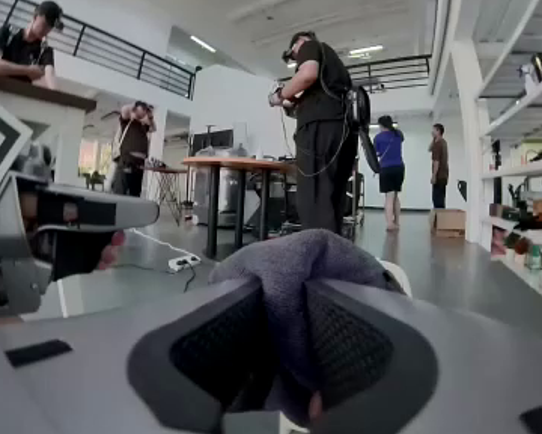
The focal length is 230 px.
Prompt: Compute the depth of pixel (x=395, y=190) in camera coordinates. Use feet. Just the number.
Response: 10.0

Prompt: Depth reading at pixel (x=115, y=272)? Use feet. Just the number.
Response: 4.3

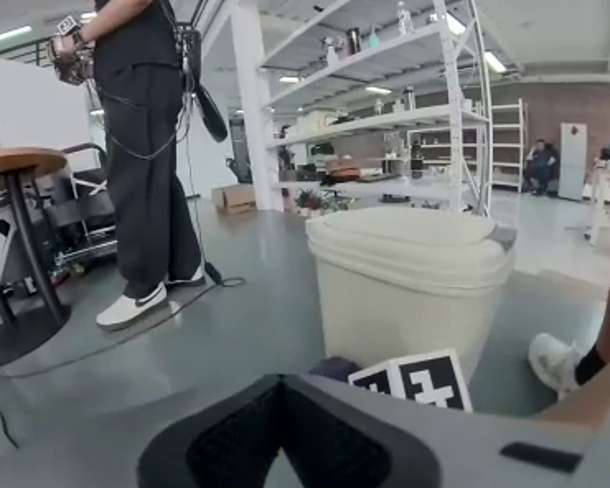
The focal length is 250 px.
Prompt: Compute the depth of pixel (x=276, y=38) in camera coordinates. Use feet. Just the number.
Response: 10.0

Prompt: Depth reading at pixel (x=88, y=314)? Use feet. Just the number.
Response: 2.9

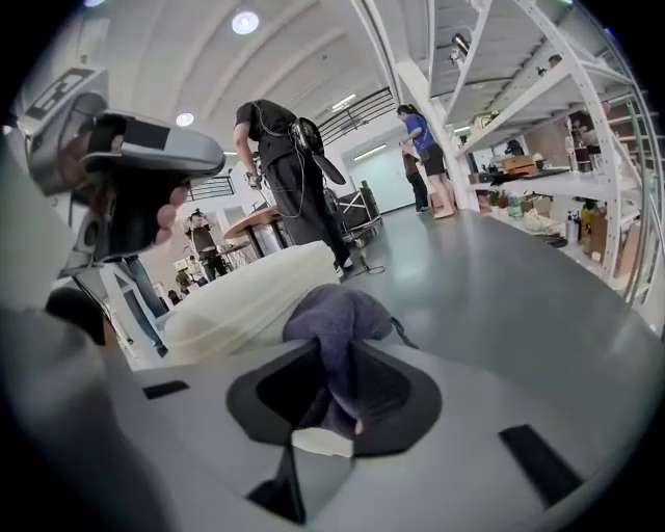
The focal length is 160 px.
Prompt: Compute the depth of pixel (x=422, y=151) in camera coordinates. Use feet. Just the number.
Response: 5.3

Prompt: Depth reading at pixel (x=432, y=238)? Use feet. Just the number.
Response: 4.1

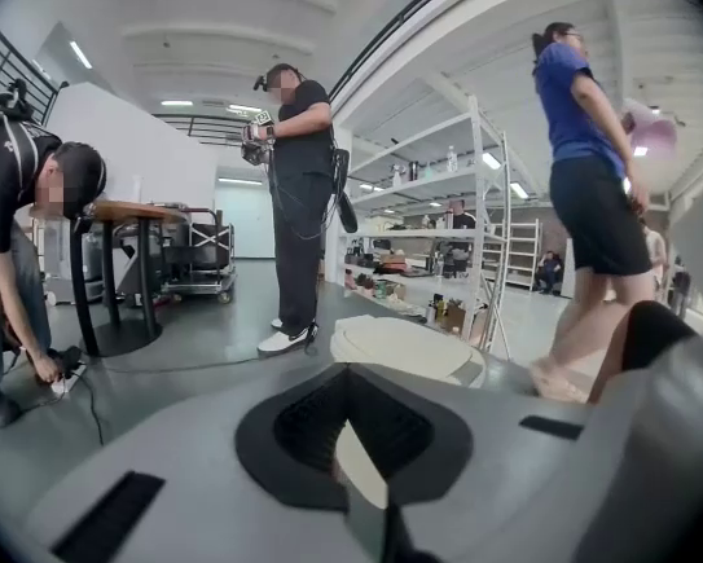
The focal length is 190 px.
Prompt: Compute the depth of pixel (x=302, y=247) in camera coordinates. Use feet. Just the number.
Response: 3.0

Prompt: Depth reading at pixel (x=162, y=263)? Use feet. Just the number.
Response: 4.1

